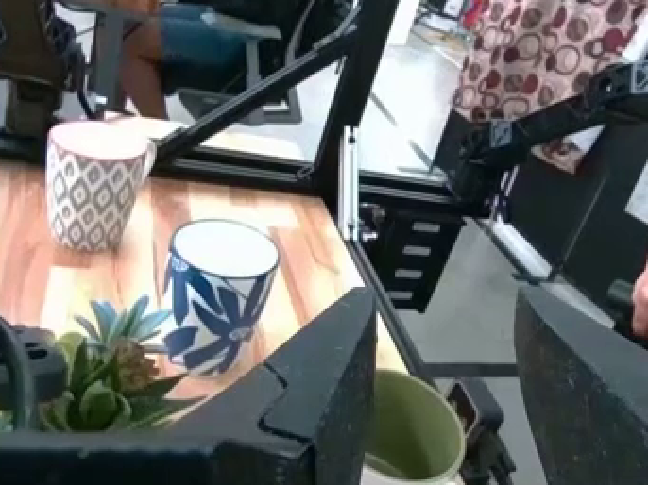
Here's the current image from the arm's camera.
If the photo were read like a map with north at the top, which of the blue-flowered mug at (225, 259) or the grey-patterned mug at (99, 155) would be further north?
the grey-patterned mug
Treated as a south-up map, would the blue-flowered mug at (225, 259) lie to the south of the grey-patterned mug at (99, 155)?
no
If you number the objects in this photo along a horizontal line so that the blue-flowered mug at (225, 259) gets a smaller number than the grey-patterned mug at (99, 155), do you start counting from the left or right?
right
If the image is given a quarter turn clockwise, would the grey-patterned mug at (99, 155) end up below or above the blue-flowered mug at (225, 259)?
above
